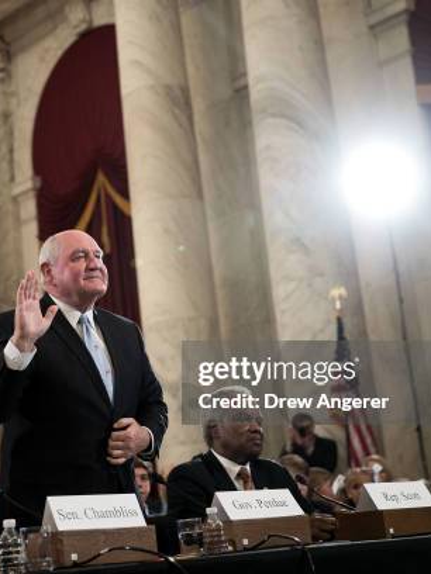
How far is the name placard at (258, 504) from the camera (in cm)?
325.2
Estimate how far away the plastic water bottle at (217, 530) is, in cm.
312.1
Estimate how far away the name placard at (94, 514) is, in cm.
282.6
